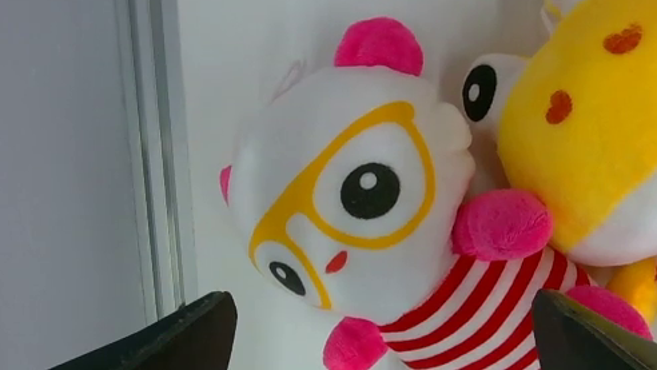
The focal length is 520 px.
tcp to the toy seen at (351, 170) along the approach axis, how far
2.4 inches.
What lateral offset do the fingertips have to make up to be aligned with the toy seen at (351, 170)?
It's 0.4 inches to the left.
